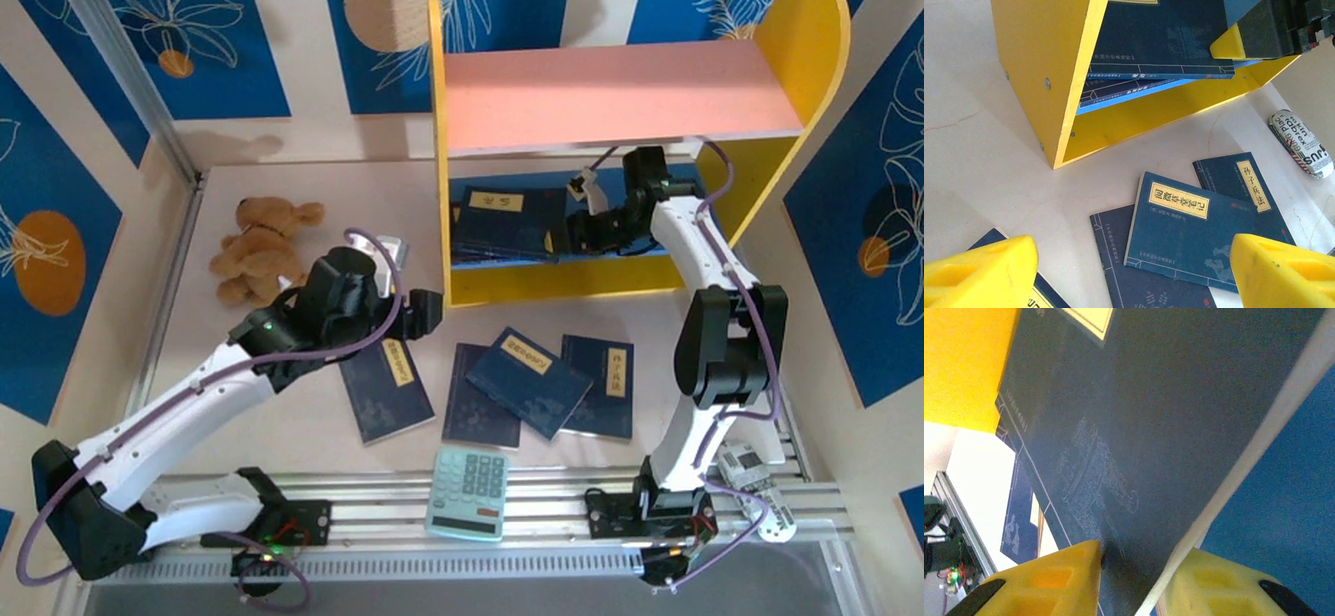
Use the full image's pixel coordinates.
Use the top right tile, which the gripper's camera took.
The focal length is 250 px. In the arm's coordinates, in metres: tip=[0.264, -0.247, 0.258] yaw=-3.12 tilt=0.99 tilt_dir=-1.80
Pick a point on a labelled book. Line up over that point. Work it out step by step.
Labelled book: pixel (1194, 225)
Where the gripper would land: (1061, 277)
Offset right in the picture ≈ 0.172 m
Offset up in the picture ≈ 0.066 m
Picture right, in the arm's axes = (cos(yaw), sin(yaw)) = (cos(-3.12), sin(-3.12)) = (-1.000, -0.022)
Picture up, in the arm's axes = (-sin(yaw), cos(yaw)) = (0.022, -1.000)
Move = offset right × picture right + offset up × picture up = 0.172 × (-1.000, -0.022) + 0.066 × (0.022, -1.000) = (-0.171, -0.070) m
Goal = tip + move = (0.264, -0.247) + (-0.171, -0.070) = (0.093, -0.317) m
Distance to move = √((-0.171)² + (-0.070)²) = 0.185 m
Already lined up (within 0.02 m)? 0.185 ≥ 0.02, so no
